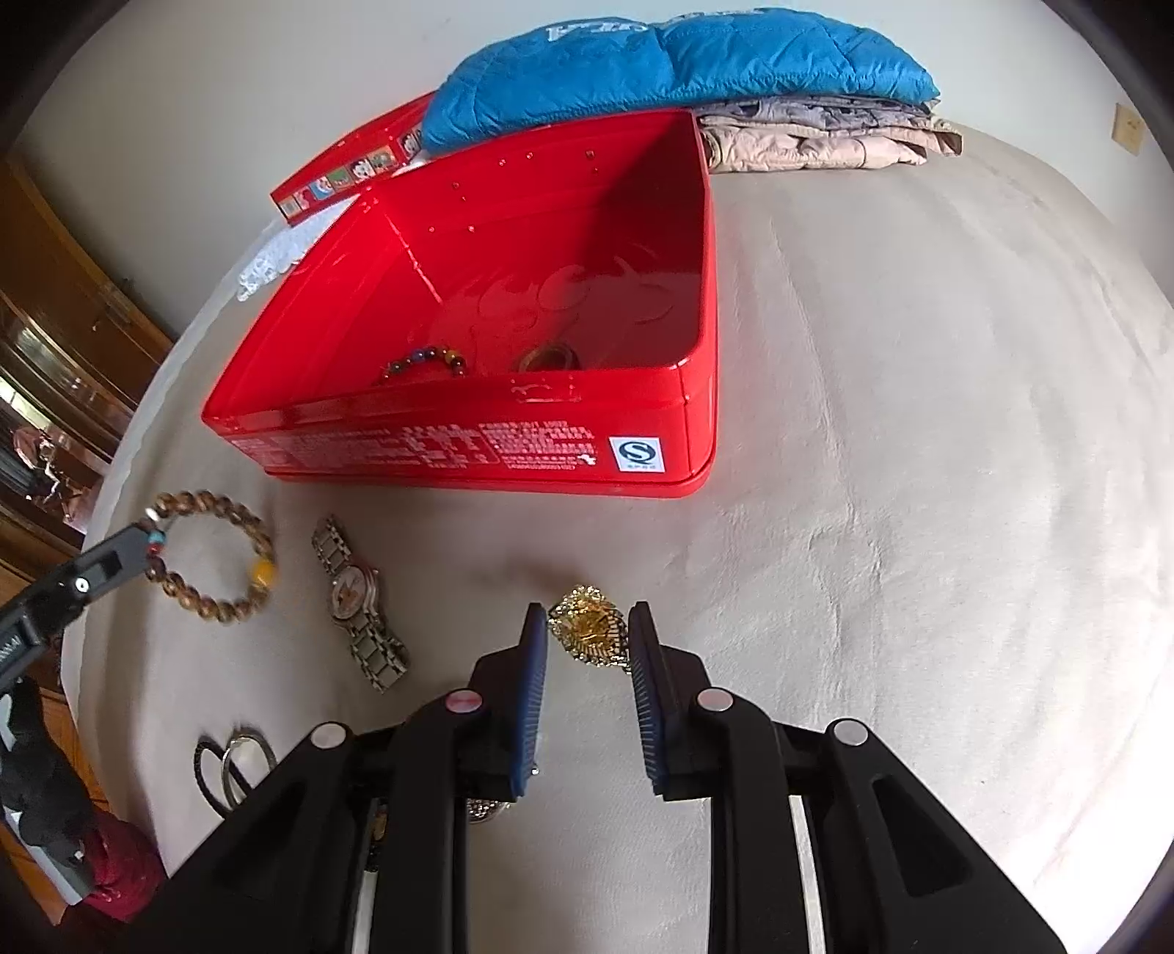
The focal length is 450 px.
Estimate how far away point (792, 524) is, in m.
0.15
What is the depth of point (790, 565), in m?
0.14
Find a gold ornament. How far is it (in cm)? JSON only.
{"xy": [587, 624], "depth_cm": 12.7}
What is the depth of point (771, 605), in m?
0.14
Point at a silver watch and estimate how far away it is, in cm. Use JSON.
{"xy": [356, 601], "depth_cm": 17.0}
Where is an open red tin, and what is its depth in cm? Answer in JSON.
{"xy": [469, 448], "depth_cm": 15.2}
